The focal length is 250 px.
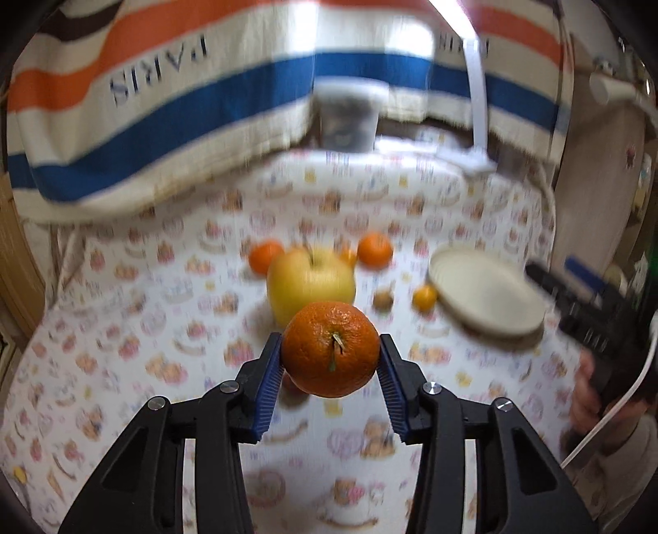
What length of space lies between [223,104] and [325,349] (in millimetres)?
268

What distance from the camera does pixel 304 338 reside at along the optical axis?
0.333ft

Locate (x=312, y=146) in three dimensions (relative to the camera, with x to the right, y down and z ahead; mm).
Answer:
(-22, -183, 329)

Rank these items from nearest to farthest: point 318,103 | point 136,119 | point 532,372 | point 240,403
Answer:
point 240,403, point 136,119, point 532,372, point 318,103

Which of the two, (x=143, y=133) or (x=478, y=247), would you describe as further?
(x=478, y=247)

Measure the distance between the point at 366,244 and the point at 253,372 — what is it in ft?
0.910

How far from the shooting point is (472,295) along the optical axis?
12.24 inches

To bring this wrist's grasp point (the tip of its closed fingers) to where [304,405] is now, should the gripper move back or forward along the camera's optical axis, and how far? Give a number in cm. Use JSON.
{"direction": "forward", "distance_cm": 6.0}

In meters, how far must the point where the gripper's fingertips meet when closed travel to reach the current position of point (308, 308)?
0.026

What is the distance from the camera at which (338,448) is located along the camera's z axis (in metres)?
0.159

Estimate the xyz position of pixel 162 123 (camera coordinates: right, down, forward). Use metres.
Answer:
(-0.182, -0.166, 0.197)

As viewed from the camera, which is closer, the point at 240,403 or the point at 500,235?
the point at 240,403

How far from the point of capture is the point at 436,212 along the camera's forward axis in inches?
14.53

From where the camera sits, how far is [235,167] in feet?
0.929

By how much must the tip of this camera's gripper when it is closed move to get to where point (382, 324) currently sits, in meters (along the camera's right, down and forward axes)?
(0.061, 0.021, 0.141)

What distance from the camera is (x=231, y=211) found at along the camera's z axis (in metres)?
0.317

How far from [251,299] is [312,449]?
7.25 inches

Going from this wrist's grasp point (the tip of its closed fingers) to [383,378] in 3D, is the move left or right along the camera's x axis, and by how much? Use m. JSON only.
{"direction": "right", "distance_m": 0.024}

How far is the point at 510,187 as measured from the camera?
36.6cm

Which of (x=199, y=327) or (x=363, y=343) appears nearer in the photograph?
(x=363, y=343)

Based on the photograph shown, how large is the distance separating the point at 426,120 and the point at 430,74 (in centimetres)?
12.7

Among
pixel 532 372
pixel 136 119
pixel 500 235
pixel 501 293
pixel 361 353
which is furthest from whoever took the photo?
pixel 500 235

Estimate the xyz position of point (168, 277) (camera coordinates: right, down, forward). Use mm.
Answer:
(-227, 4, 309)

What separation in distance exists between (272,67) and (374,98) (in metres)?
0.135

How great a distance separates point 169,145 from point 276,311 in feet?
0.724

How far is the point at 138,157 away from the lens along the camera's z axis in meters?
0.204

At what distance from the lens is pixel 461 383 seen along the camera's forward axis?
0.207 meters
